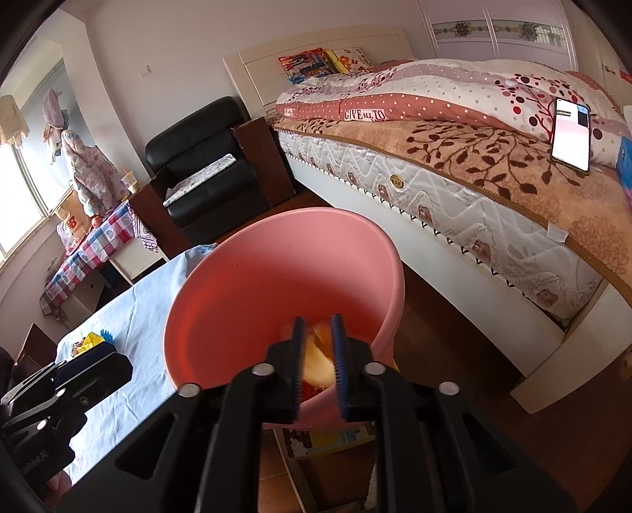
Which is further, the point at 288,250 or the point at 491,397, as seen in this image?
the point at 491,397

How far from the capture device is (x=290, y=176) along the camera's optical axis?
143.8cm

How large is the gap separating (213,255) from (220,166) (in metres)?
1.221

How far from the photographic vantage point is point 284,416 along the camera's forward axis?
6.3cm

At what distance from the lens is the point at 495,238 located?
1.067 feet

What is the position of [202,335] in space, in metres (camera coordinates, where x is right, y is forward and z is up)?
(-0.123, 0.230, -0.080)

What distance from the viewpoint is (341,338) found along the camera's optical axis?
0.324 feet

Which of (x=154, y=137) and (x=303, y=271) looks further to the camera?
(x=154, y=137)

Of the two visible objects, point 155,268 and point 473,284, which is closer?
point 473,284

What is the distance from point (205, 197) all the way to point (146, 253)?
59.1cm

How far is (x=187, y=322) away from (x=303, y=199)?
4.124ft

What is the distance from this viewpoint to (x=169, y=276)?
32.3 cm

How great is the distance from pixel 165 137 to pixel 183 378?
1882mm

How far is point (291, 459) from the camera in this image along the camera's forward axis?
269 mm

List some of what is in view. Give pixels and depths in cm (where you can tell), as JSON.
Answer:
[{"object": "bucket", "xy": [252, 284], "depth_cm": 29.5}, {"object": "blurred orange peel", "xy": [316, 362]}]

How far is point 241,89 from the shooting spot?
1.447 meters

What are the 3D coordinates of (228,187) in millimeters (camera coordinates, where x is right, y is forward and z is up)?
(-491, 1238, 399)

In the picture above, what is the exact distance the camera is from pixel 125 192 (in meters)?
1.387
